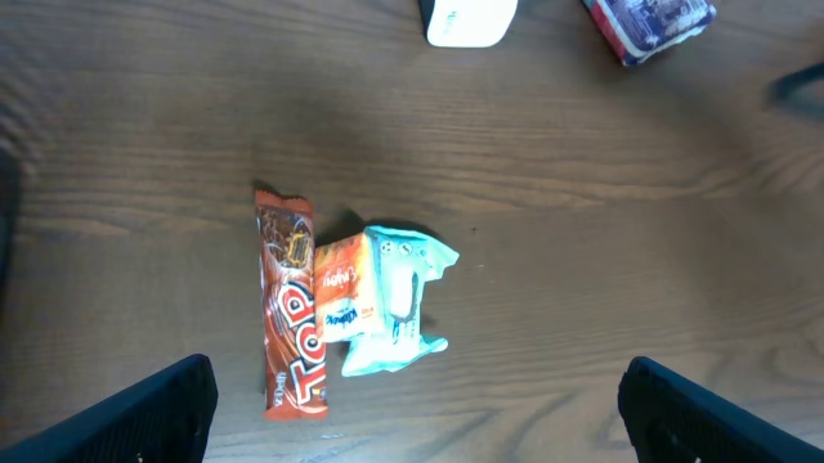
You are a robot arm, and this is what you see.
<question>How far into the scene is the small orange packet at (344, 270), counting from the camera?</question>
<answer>About 0.312 m</answer>
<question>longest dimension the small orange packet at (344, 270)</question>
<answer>About 0.071 m</answer>
